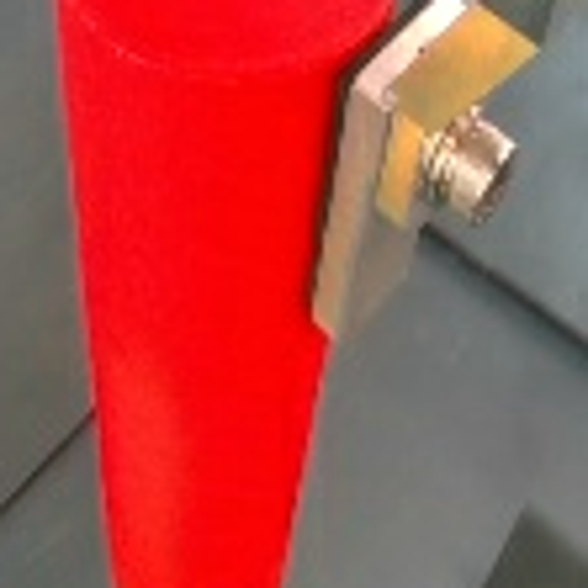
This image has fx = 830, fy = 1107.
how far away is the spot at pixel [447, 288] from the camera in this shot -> about 54.0 centimeters
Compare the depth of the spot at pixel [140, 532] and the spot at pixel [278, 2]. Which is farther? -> the spot at pixel [140, 532]
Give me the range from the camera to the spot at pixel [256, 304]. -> about 13.7 centimeters
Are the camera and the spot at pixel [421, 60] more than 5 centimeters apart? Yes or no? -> yes
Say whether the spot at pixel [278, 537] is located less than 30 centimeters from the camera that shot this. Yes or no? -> yes
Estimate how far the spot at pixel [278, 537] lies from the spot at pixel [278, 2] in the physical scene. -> about 11.5 centimeters
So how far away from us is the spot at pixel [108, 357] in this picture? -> about 15.7 centimeters
